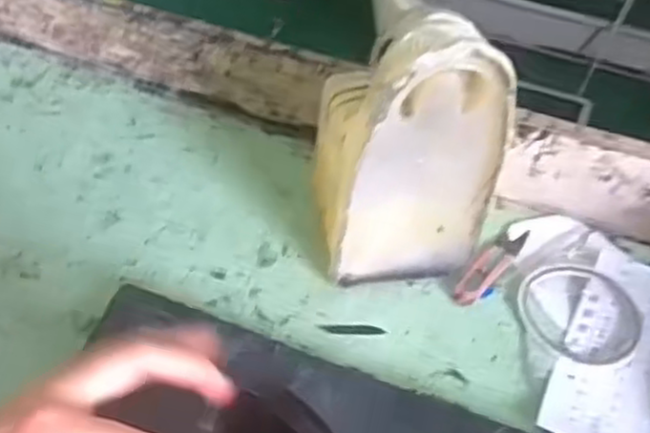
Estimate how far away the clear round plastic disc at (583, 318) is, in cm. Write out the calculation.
Opposite edges: (515, 314), (640, 314)
Actual span ≈ 9.6 cm
Apparent span = 640 - 515 = 125 px
Focal length ≈ 720 px
Distance from the camera = focal length · actual span / apparent span = 720 · 9.6 / 125 = 55.3 cm
